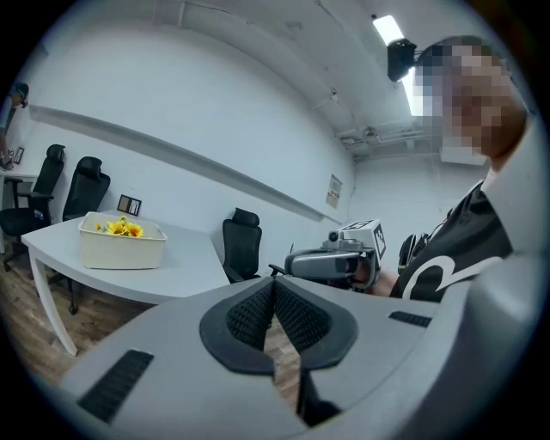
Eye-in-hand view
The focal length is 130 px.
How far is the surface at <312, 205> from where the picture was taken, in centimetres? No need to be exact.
186

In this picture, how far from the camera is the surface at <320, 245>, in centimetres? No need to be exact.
230

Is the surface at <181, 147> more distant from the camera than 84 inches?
no

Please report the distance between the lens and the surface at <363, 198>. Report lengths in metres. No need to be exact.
2.30

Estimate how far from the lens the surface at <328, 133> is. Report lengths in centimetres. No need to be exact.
192

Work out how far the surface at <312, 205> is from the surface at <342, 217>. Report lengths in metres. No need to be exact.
0.98

